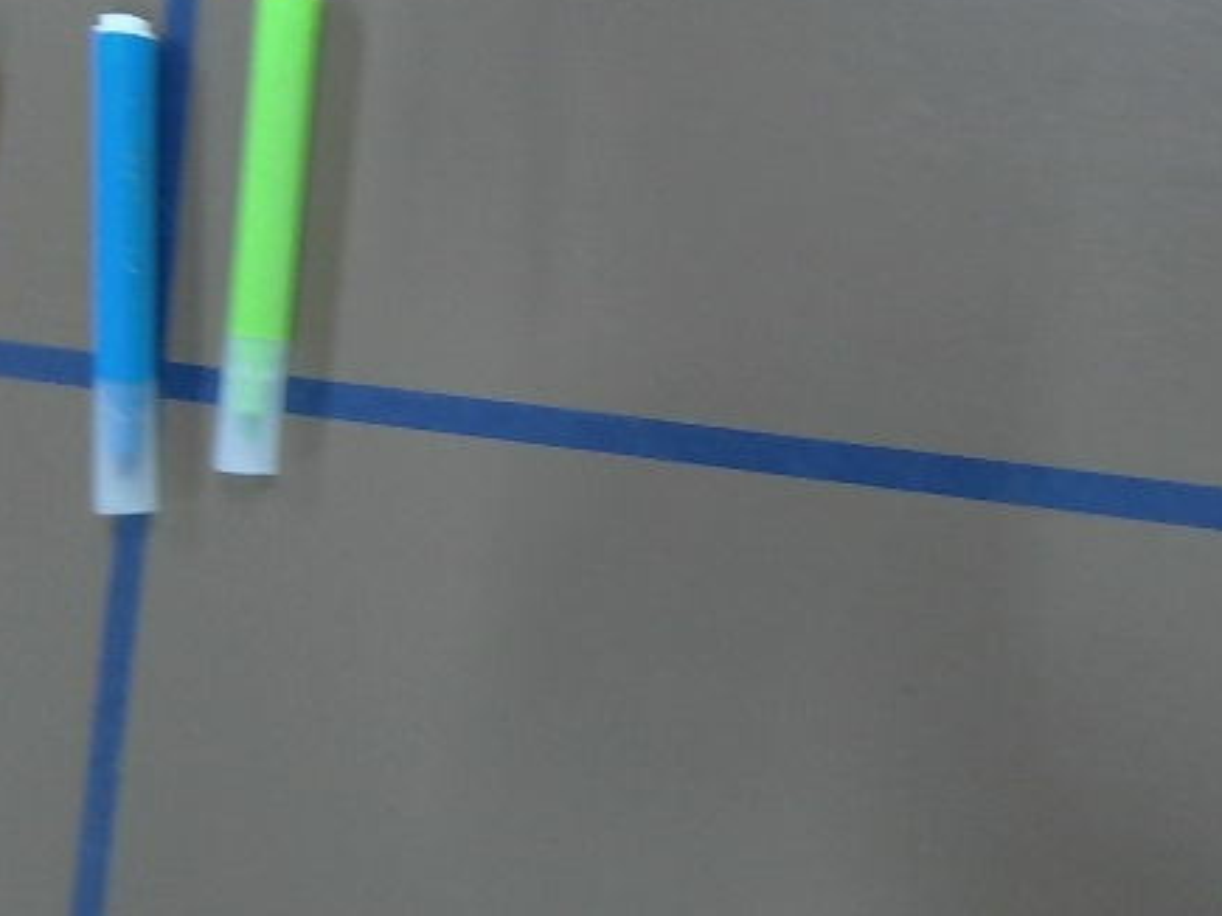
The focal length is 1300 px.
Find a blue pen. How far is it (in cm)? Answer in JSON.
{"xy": [125, 43], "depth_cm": 34.6}
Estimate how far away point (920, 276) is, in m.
0.321
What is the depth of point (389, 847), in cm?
33.7
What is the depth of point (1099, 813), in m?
0.307
